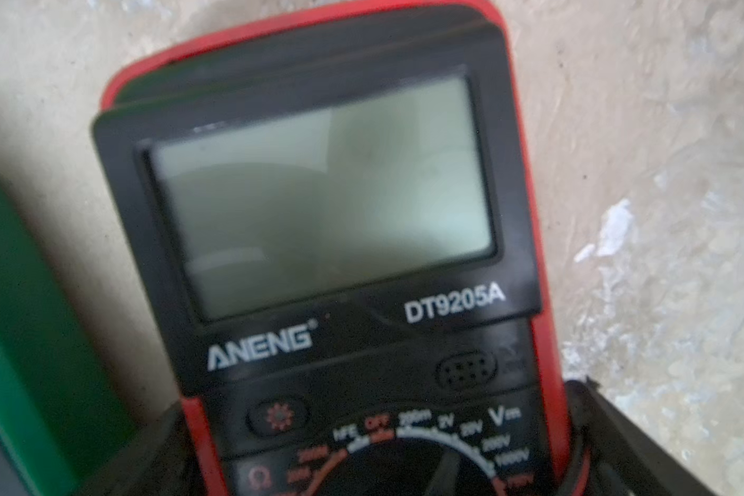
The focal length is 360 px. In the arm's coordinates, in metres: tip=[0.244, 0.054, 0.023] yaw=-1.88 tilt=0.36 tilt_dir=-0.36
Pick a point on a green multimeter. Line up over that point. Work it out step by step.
Green multimeter: at (8, 413)
Spot straight below the gripper: (393, 408)
Error right in the image: about -0.086 m
Error up in the image: about 0.008 m
Image right, in the arm's axes = (cos(yaw), sin(yaw)) = (cos(-1.88), sin(-1.88)) = (-0.304, -0.953)
Image up, in the arm's axes = (-sin(yaw), cos(yaw)) = (0.953, -0.304)
Move = error right * image right + error up * image up = -0.086 * (-0.304, -0.953) + 0.008 * (0.953, -0.304) = (0.034, 0.080) m
Goal = tip + move = (0.244, 0.054) + (0.034, 0.080) = (0.278, 0.134) m
Distance to move = sqrt(0.034^2 + 0.080^2) = 0.087 m
Already lined up (within 0.02 m)? 0.087 >= 0.02, so no
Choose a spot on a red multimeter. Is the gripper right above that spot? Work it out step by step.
Red multimeter: at (328, 317)
Spot straight below the gripper: (393, 408)
Error right in the image: about -0.013 m
Error up in the image: about 0.031 m
Image right, in the arm's axes = (cos(yaw), sin(yaw)) = (cos(-1.88), sin(-1.88)) = (-0.304, -0.953)
Image up, in the arm's axes = (-sin(yaw), cos(yaw)) = (0.953, -0.304)
Move = error right * image right + error up * image up = -0.013 * (-0.304, -0.953) + 0.031 * (0.953, -0.304) = (0.033, 0.003) m
Goal = tip + move = (0.244, 0.054) + (0.033, 0.003) = (0.277, 0.057) m
Distance to move = sqrt(0.033^2 + 0.003^2) = 0.033 m
Lined up (within 0.02 m)? 0.033 >= 0.02, so no
